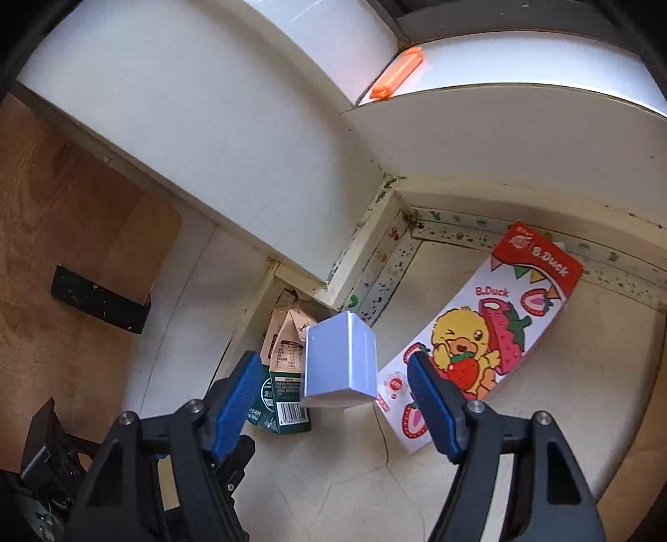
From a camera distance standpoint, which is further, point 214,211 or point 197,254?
point 197,254

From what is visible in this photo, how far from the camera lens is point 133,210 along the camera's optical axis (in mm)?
124

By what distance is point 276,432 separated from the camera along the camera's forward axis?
165 mm

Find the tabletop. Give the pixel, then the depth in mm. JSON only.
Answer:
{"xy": [333, 500], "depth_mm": 146}

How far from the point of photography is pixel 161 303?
0.186m

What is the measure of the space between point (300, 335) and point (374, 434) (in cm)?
9.2

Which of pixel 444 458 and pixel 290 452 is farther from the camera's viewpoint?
pixel 290 452

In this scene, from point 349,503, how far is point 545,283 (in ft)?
0.634

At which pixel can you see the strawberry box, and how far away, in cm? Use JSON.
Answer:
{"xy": [484, 334], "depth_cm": 11.0}

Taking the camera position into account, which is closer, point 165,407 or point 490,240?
point 490,240

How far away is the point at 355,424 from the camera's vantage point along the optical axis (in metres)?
0.169

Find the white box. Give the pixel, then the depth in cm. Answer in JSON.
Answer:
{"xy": [339, 360], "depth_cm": 9.7}

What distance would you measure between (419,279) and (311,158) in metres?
0.117

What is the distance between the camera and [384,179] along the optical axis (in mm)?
191

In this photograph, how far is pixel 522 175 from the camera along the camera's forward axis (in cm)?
10.8

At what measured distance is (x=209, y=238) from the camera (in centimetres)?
20.3

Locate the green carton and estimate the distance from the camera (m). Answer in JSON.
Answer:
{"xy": [283, 391], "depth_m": 0.183}

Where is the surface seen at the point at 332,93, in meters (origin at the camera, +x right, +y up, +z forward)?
(-0.001, 0.123, 0.130)

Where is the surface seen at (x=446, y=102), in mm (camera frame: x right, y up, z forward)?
(58, 95, 98)

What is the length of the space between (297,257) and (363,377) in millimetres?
96

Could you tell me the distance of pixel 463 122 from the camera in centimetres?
10.4
